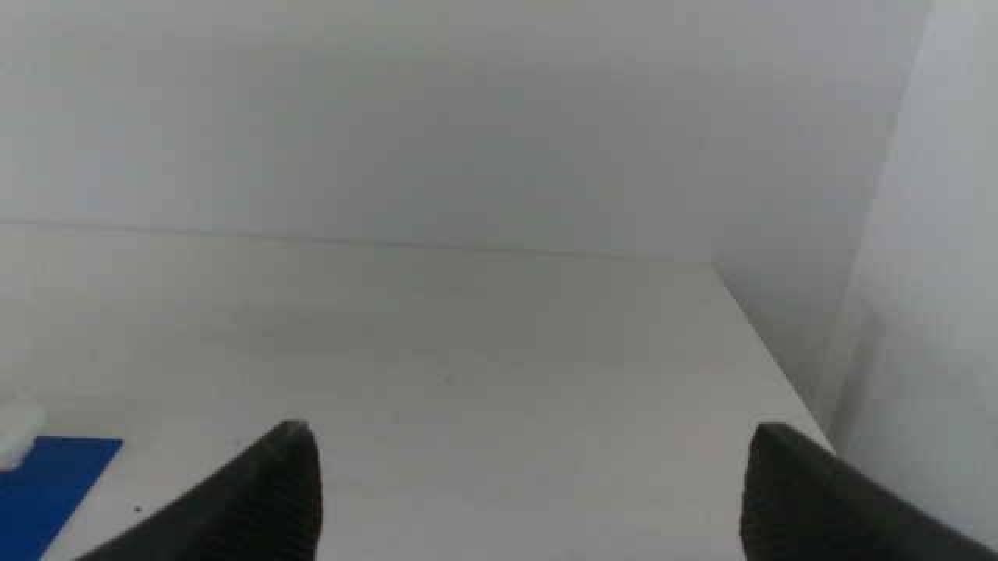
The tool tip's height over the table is 0.176 m.
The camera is 0.254 m above the table.
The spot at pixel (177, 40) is 0.176 m above the table.
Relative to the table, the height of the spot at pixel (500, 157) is 0.092 m.
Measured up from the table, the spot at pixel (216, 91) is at 0.135 m.
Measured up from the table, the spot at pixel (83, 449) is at 0.000 m.
